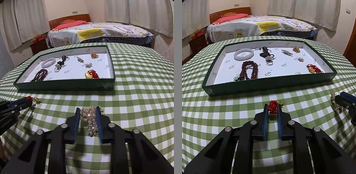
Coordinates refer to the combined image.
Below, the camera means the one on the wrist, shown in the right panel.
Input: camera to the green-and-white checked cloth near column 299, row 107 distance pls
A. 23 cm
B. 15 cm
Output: B
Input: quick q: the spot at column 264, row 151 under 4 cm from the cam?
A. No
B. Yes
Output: A
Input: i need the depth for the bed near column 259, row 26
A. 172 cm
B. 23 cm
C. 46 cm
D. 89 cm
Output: C
